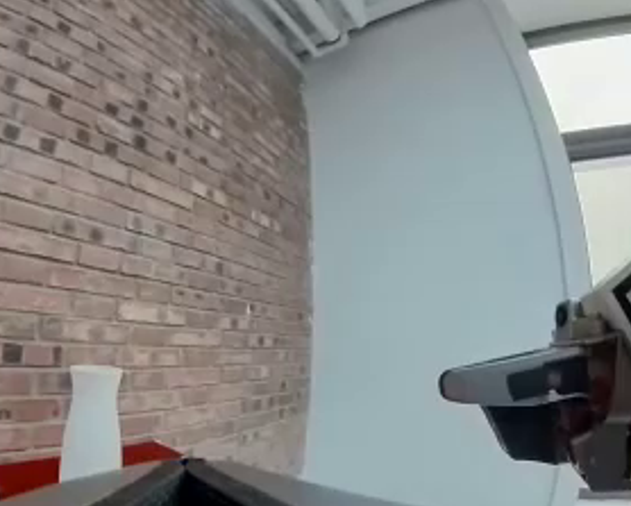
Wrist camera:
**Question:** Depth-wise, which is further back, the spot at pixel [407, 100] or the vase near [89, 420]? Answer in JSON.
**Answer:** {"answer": "spot at pixel [407, 100]"}

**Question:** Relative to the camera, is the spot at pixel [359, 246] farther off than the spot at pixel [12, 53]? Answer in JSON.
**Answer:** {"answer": true}

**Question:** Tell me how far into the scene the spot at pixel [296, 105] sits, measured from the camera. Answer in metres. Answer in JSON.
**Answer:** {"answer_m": 1.81}

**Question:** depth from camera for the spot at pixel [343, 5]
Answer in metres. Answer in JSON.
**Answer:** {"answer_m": 1.52}

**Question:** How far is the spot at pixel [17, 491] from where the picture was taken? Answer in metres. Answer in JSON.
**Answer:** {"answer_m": 0.33}

